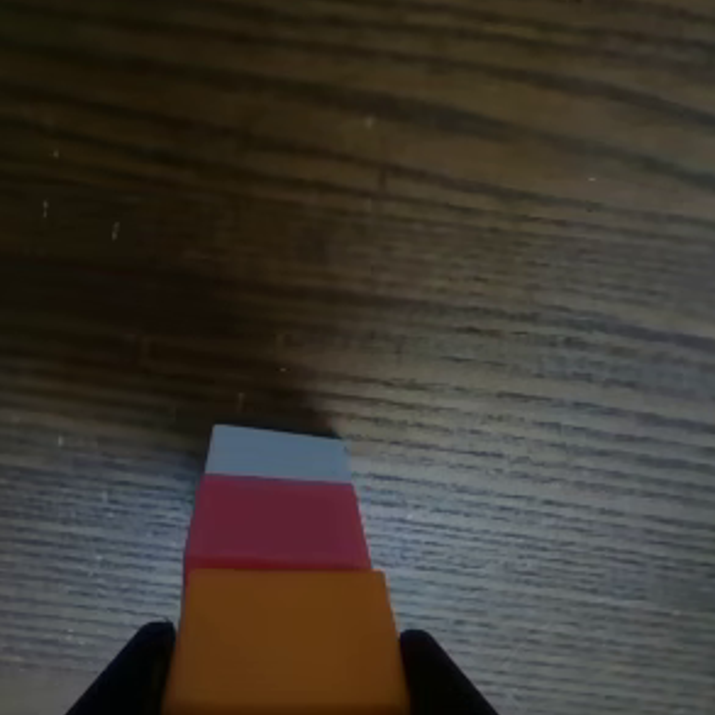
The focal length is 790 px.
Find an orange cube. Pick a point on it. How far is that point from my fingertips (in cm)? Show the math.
Where the fingertips would meet: pixel (277, 678), depth ≈ 9.6 cm
Orange cube: pixel (284, 699), depth ≈ 8.2 cm
Ahead = object depth - fingertip depth = 8.2 - 9.6 = -1.4 cm
Right of the fingertips ≈ 0.1 cm
Down from the fingertips ≈ -0.3 cm
Straight-line distance = √(ahead² + right² + down²) = √((-1.4)² + 0.1² + (-0.3)²) = 1.4 cm
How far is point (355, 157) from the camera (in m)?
0.14
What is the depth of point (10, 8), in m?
0.13
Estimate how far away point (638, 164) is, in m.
0.14
